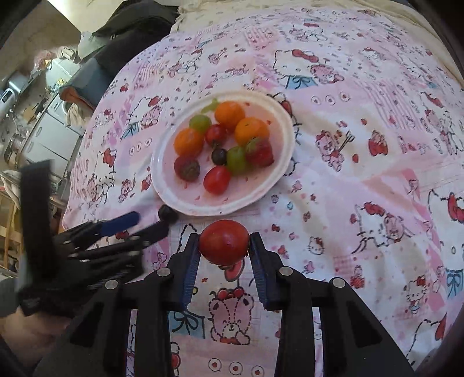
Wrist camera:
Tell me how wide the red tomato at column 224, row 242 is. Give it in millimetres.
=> 31
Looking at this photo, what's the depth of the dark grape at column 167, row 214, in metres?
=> 0.208
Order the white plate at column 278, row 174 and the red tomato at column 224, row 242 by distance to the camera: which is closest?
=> red tomato
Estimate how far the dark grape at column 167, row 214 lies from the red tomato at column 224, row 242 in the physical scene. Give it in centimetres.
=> 12.5
